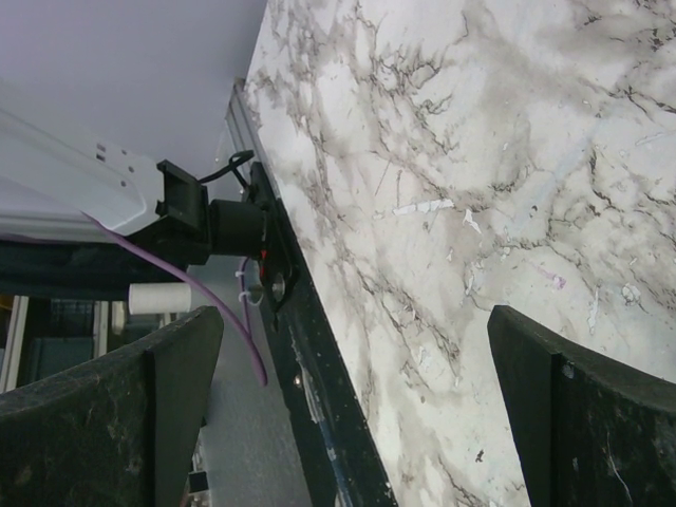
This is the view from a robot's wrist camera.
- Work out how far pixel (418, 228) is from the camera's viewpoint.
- 298 mm.
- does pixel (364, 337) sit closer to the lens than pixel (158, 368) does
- No.
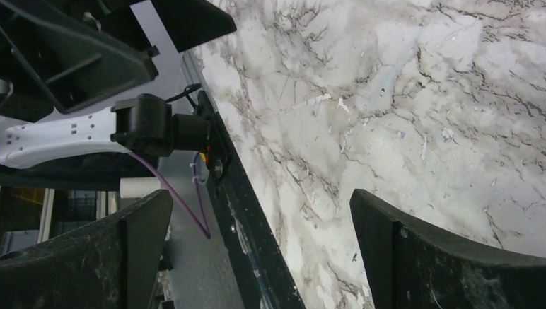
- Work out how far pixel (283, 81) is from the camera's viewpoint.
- 353 mm.
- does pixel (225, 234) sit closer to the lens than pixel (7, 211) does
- Yes.
